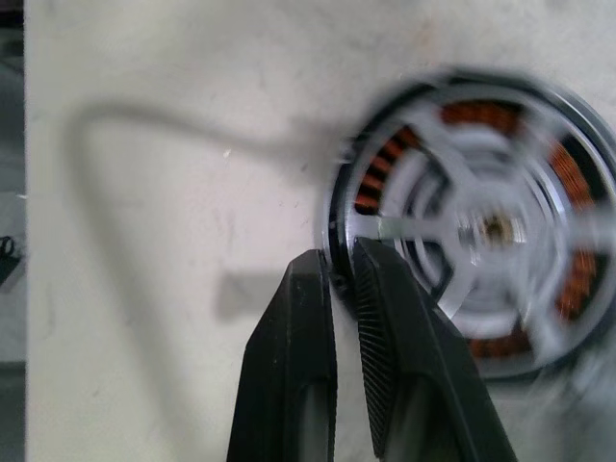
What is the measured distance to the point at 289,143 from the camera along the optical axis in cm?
14.9

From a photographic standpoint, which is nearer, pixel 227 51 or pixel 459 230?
pixel 459 230

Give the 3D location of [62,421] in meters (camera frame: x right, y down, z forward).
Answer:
(-0.082, 0.064, 0.127)

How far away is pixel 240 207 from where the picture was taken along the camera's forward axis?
14.5cm

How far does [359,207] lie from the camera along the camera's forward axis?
0.393 ft

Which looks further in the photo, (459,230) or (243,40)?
(243,40)

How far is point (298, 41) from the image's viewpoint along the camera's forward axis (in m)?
0.158

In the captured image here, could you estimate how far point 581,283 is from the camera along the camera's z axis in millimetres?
113

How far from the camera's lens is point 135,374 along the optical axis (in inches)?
5.19

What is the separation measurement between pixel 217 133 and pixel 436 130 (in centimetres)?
8.1

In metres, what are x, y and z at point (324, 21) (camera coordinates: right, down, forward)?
(0.009, -0.089, 0.159)

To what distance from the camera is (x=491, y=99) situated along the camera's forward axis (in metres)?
0.118

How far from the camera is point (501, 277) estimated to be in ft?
0.368

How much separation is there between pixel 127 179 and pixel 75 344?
6.1 cm

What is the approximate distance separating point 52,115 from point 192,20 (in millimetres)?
67

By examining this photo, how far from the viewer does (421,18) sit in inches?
6.36

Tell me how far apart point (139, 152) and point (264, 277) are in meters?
0.067

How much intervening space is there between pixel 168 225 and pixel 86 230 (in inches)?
1.15

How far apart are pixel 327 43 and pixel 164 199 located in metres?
0.092

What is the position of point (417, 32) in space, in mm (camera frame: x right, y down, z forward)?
(49, -85, 161)
